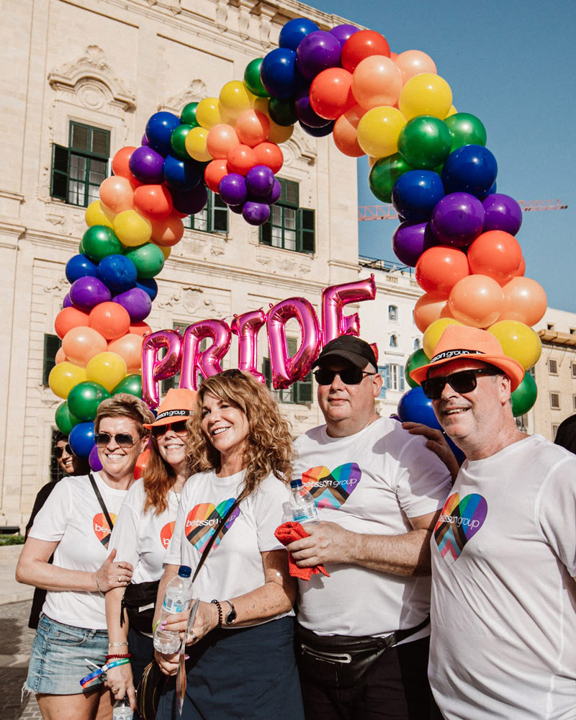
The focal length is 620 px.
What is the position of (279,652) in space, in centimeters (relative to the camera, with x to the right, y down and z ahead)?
(-4, 123, 260)

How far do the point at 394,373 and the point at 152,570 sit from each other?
1091 inches

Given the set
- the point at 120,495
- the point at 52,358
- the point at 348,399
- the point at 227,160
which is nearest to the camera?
the point at 348,399

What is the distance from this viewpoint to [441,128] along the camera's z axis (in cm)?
436

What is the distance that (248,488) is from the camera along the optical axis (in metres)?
2.70

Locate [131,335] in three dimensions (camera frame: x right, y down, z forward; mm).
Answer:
(-1752, -270, 6891)

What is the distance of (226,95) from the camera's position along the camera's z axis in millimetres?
6219

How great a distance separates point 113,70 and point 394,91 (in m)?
14.3

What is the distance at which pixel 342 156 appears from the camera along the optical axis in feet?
65.4

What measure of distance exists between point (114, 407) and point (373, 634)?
2022mm

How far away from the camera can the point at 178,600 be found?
90.3 inches

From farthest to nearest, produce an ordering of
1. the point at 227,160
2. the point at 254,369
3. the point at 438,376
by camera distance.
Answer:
the point at 254,369 → the point at 227,160 → the point at 438,376

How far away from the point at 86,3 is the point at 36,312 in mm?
8511

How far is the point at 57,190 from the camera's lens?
1541 cm

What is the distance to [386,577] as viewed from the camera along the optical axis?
2609mm

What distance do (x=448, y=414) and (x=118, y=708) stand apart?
7.20 feet

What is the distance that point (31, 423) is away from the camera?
46.8 ft

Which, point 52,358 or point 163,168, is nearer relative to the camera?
point 163,168

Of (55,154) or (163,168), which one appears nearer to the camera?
(163,168)

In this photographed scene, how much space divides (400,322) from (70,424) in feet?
85.9

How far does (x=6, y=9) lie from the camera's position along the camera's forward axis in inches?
602

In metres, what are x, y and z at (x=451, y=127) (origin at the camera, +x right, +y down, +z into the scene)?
(1.20, -1.72, 4.54)

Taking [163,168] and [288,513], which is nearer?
[288,513]
